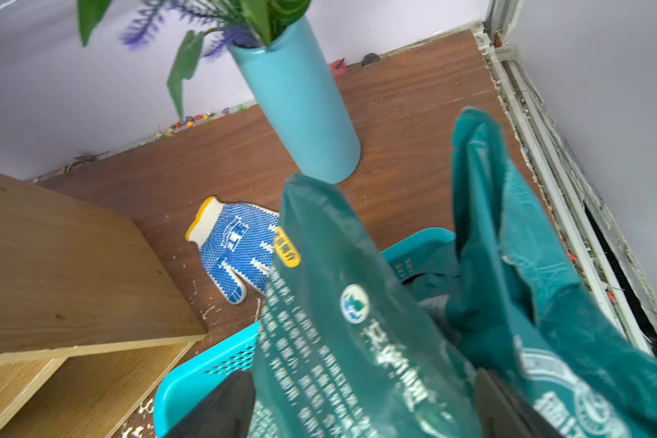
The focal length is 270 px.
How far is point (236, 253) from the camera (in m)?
0.41
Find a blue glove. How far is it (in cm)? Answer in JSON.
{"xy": [231, 232], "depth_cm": 41.9}
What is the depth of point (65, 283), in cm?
27.6
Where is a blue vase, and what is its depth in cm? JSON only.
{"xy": [287, 72], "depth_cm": 24.1}
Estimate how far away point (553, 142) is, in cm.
38.3
